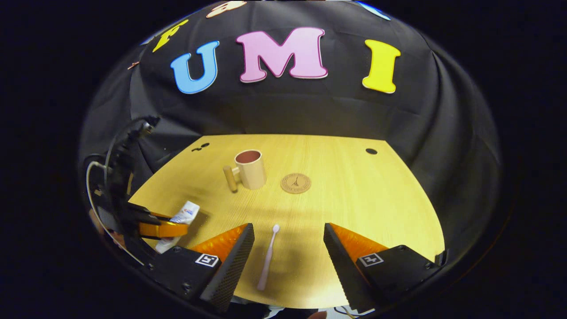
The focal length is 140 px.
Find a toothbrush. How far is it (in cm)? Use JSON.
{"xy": [266, 265], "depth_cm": 19.6}
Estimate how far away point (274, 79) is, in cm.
49.9
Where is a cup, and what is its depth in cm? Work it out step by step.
Location: (253, 169)
Edge pixels: (224, 174), (264, 167)
Size in the image = sqrt((264 - 224)^2 + (174 - 167)^2) = 41 px
Actual size: about 10.7 cm
Depth = focal length * actual size / size in the image = 140 * 10.7 / 41 = 36.5 cm
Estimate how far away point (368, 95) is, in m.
0.480
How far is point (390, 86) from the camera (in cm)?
39.8
